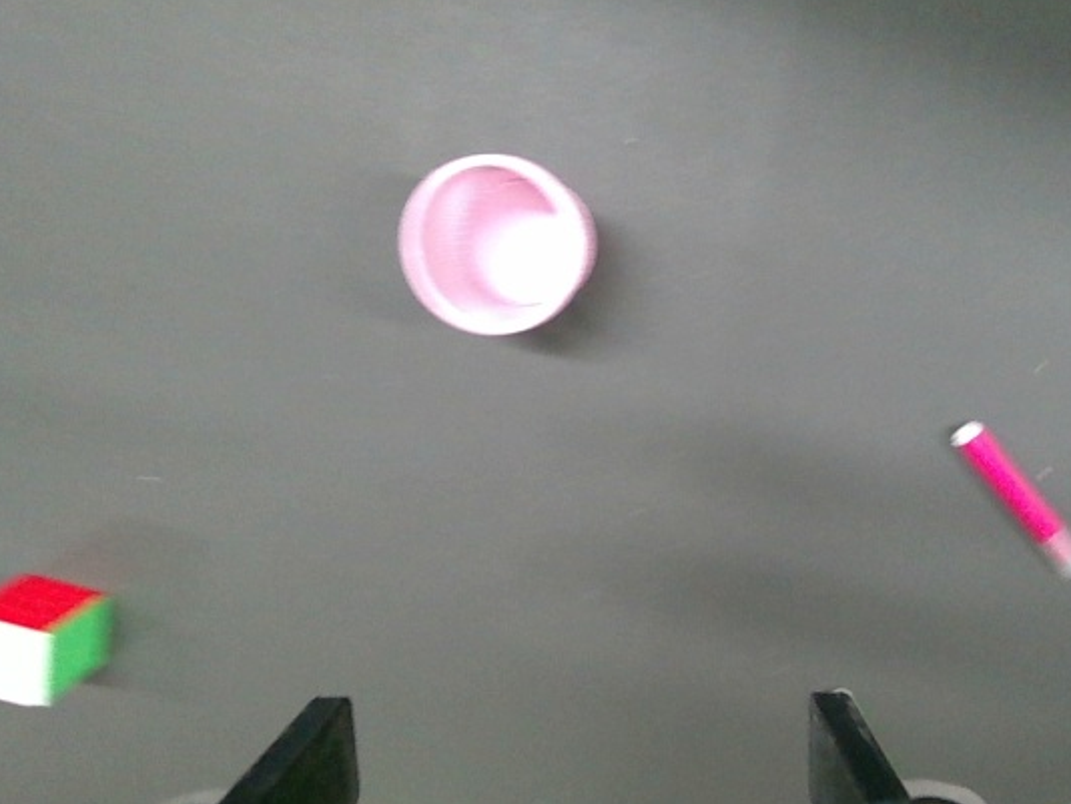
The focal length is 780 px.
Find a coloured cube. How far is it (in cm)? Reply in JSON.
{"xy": [41, 640], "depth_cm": 51.5}
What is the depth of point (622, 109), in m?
0.465
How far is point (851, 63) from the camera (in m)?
0.452
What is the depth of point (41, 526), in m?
0.556
